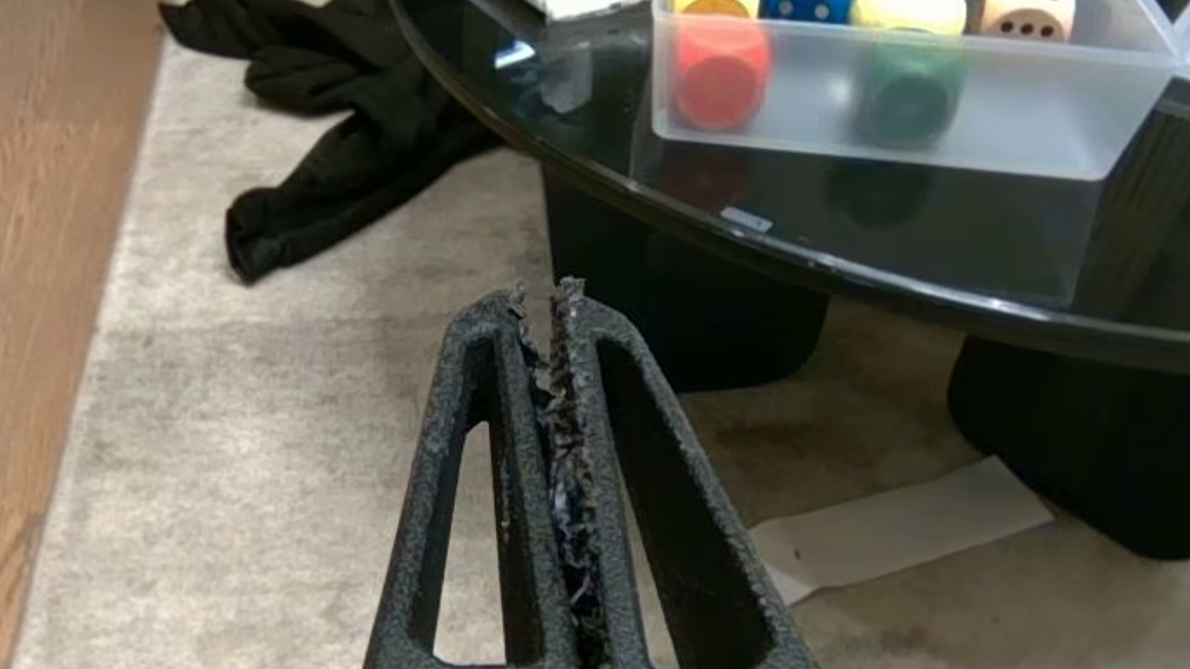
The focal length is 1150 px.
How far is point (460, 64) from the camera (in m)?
0.688
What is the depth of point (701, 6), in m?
0.651
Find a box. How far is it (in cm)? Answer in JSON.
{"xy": [1008, 106], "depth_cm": 57.0}
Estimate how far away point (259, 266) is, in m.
1.190
